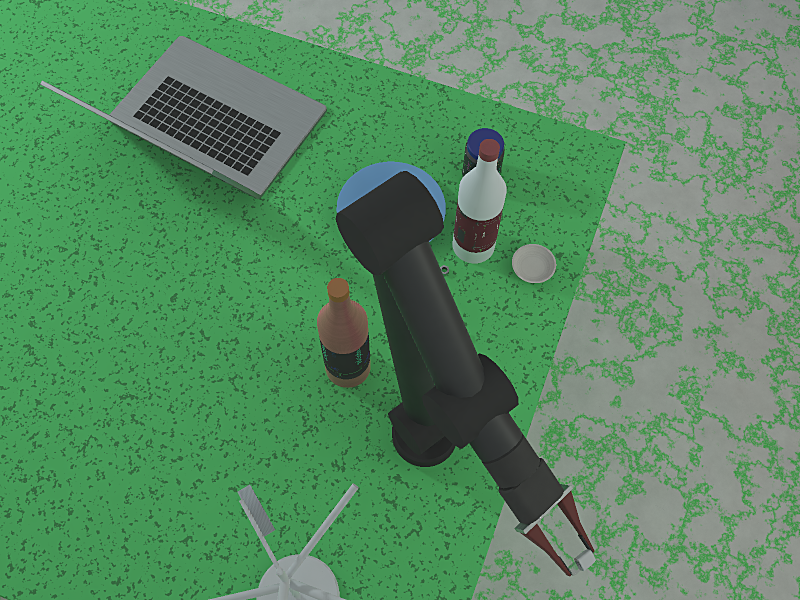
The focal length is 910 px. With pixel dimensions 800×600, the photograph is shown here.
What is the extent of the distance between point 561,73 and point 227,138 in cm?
130.7

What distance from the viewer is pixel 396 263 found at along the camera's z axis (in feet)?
3.214

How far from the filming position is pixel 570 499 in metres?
1.140

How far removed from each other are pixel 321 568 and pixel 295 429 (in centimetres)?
22.8

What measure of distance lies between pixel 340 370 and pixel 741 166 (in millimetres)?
1594

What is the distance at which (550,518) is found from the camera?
2110 mm

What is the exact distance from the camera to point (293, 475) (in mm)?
1440

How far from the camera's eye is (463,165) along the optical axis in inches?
64.84

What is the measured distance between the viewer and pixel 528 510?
1.105 metres

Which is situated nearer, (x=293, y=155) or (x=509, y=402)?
(x=509, y=402)

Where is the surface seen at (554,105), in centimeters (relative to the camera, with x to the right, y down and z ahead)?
(44.7, -56.2, 261.7)

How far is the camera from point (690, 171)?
8.278ft

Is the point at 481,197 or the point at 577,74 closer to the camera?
the point at 481,197

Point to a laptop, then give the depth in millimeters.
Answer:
(216, 115), 1722 millimeters

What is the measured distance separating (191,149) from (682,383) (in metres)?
1.324

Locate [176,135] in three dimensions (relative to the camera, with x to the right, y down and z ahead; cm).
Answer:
(-42.0, -30.9, 170.1)

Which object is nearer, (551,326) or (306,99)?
(551,326)

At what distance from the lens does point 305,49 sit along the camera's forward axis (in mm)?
1808
